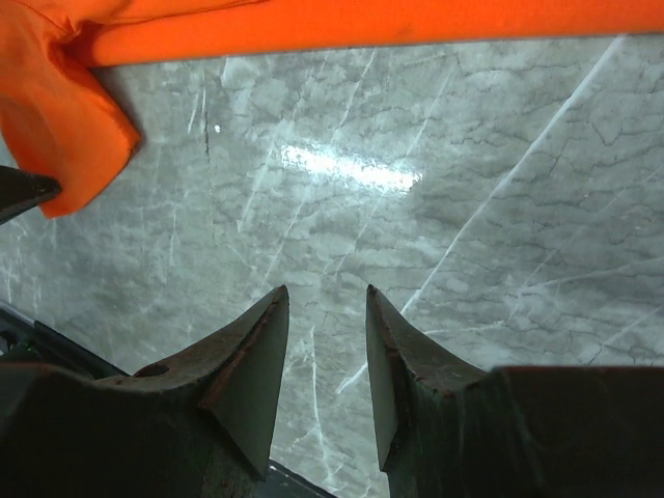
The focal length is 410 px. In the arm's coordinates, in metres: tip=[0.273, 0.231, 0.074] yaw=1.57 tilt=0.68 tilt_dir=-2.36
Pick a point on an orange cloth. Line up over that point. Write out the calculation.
Orange cloth: at (65, 132)
Going straight down, the gripper lands at: (392, 240)
Gap right in the picture ~ -0.246 m
Gap up in the picture ~ 0.037 m
Picture right, in the arm's axes = (cos(yaw), sin(yaw)) = (cos(1.57), sin(1.57)) = (0.001, 1.000)
Picture up, in the arm's axes = (-sin(yaw), cos(yaw)) = (-1.000, 0.001)
Move = gap right * picture right + gap up * picture up = -0.246 * (0.001, 1.000) + 0.037 * (-1.000, 0.001) = (-0.037, -0.246) m
Target = tip + move = (0.273, 0.231) + (-0.037, -0.246) = (0.236, -0.015) m
Length of the move = sqrt((-0.037)**2 + (-0.246)**2) = 0.249 m
Lined up already (within 0.02 m)? 0.249 >= 0.02, so no
